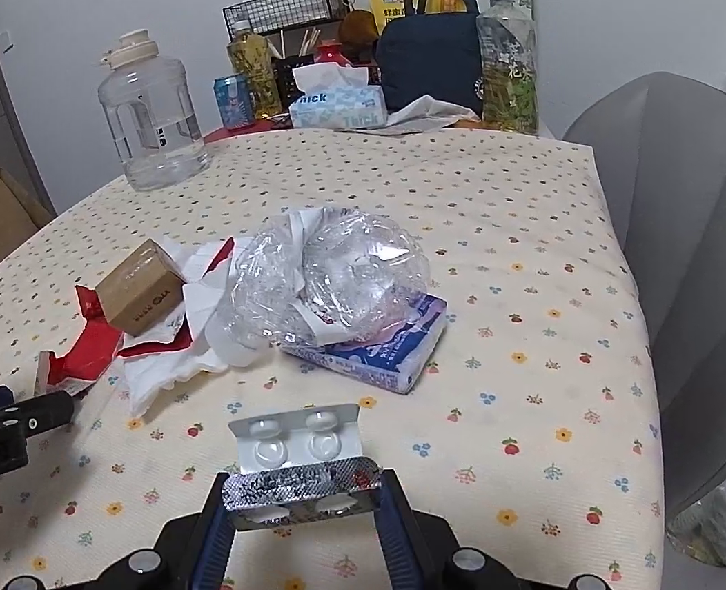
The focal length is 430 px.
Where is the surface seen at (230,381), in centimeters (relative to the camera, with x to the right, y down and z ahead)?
(-6.7, 4.3, 20.5)

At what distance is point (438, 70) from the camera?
619 millimetres

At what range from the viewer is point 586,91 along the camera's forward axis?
32.74 inches

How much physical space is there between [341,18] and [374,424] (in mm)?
967

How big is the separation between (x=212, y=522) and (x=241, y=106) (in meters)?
0.81

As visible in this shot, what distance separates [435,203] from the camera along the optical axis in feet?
1.19

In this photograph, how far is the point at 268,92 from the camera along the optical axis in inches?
32.45

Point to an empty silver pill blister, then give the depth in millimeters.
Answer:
(300,462), 117 millimeters

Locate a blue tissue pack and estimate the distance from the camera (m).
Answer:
(373,355), 0.188 m

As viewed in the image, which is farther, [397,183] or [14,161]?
[14,161]

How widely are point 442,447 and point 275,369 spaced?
94 millimetres

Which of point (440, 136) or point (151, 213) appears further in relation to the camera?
point (440, 136)

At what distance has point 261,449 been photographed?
118 millimetres

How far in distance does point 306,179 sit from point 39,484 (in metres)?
0.38

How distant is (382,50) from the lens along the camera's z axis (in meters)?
0.65

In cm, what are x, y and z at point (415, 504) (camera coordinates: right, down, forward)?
(2.2, 7.7, 14.4)

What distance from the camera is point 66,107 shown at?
3.983 ft

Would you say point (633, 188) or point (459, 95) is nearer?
point (633, 188)

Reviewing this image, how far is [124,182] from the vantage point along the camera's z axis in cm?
58.7
